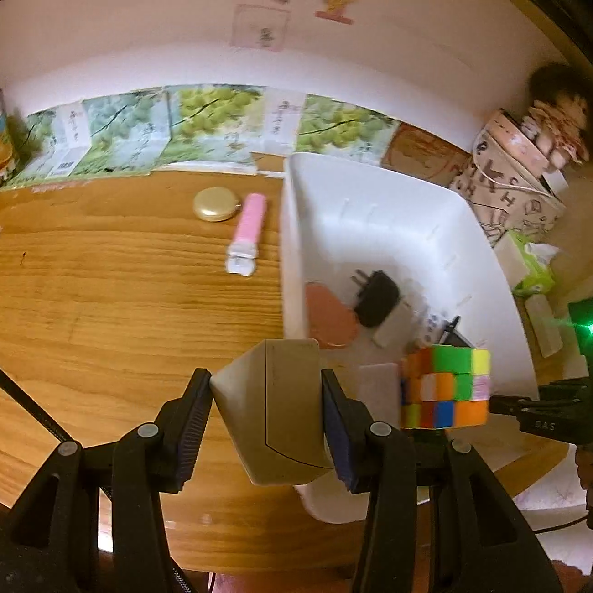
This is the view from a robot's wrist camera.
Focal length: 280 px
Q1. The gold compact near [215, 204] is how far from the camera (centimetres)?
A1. 30.7 cm

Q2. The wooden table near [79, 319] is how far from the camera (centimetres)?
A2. 23.9 cm

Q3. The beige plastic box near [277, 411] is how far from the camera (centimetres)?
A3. 9.9 cm

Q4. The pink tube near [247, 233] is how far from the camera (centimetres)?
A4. 28.1 cm

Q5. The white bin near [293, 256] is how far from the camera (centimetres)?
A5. 20.7 cm

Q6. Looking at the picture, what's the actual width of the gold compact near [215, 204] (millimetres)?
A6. 56 mm

